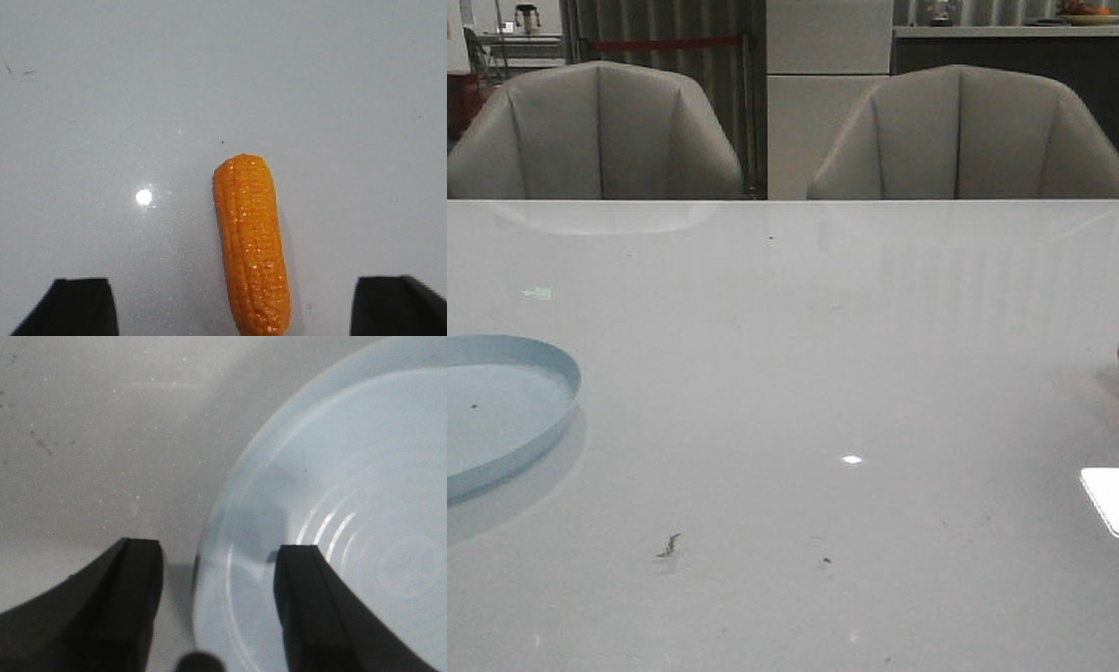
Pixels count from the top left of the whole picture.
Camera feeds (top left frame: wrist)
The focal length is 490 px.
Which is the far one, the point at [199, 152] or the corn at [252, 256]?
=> The point at [199, 152].
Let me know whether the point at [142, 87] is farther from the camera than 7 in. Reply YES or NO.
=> YES.
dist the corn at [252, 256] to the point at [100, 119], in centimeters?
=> About 20.0 cm.
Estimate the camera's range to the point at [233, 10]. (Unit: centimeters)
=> About 48.9 cm.
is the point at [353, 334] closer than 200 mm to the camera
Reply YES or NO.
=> YES.
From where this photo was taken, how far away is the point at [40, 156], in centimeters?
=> About 40.7 cm.
